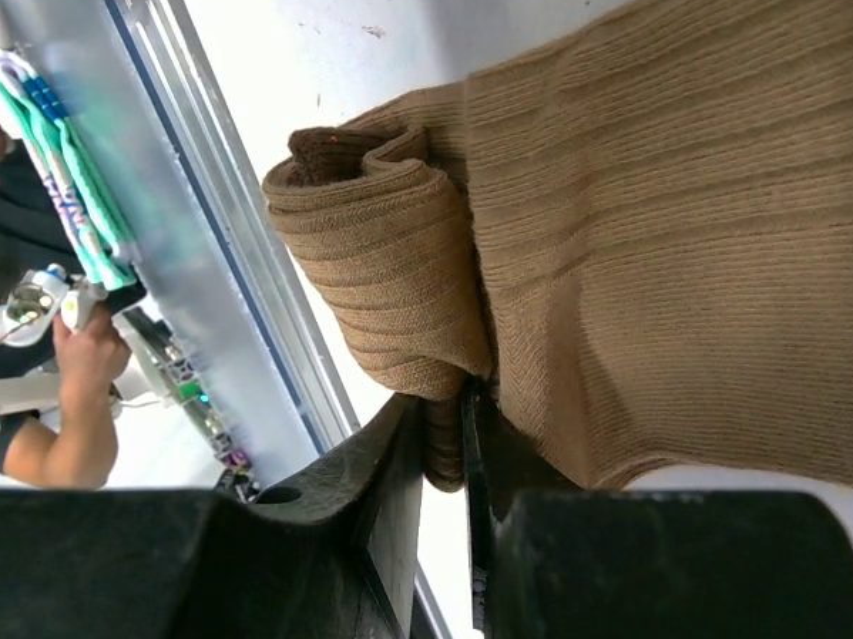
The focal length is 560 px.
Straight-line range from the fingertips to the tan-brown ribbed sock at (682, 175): 8.9 centimetres.
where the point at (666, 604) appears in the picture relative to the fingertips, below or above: Below.
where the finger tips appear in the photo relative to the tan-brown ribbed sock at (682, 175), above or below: Below.
